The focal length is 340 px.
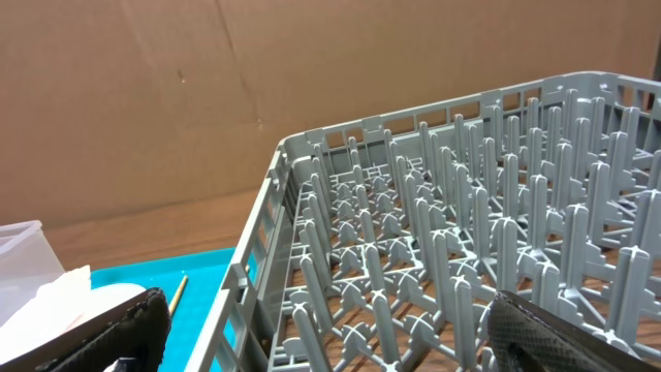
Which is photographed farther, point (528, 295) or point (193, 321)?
point (193, 321)

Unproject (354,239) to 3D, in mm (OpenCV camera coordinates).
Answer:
(33, 66, 404)

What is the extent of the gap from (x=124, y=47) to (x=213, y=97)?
0.524ft

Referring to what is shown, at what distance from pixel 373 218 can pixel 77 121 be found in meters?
0.564

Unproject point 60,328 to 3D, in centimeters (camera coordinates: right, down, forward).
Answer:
(-30.3, 16.2, 37.6)

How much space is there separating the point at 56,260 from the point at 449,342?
0.522 meters

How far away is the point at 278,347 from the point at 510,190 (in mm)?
282

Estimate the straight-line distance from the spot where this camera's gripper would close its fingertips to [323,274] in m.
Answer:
0.247

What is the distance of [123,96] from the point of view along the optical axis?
0.581 m

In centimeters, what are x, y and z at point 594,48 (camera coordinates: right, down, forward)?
(42.1, -21.6, 52.4)

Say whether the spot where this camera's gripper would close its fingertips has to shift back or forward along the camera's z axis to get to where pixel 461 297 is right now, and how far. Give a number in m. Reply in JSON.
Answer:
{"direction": "forward", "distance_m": 0.113}

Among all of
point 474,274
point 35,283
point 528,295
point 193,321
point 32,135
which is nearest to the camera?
point 528,295

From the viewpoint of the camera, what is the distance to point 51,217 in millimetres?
703

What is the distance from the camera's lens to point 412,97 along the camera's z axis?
1.860 feet

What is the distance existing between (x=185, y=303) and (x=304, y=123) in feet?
1.125

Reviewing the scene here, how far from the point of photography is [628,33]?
0.513m

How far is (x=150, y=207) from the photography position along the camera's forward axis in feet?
2.232

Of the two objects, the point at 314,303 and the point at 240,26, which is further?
the point at 240,26

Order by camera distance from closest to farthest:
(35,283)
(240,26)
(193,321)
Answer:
(193,321), (35,283), (240,26)

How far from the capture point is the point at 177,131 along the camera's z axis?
1.989 ft

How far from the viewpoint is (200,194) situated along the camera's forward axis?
663 mm

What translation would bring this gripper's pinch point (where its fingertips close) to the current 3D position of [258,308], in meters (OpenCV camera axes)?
(-0.058, 0.070, 0.190)

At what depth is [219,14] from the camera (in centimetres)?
52.0

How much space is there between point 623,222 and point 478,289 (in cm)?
16.0

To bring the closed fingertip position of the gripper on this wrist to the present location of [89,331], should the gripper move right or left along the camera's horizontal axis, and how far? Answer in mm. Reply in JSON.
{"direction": "left", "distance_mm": 48}

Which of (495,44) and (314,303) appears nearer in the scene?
(314,303)

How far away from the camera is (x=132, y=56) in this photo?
0.551m
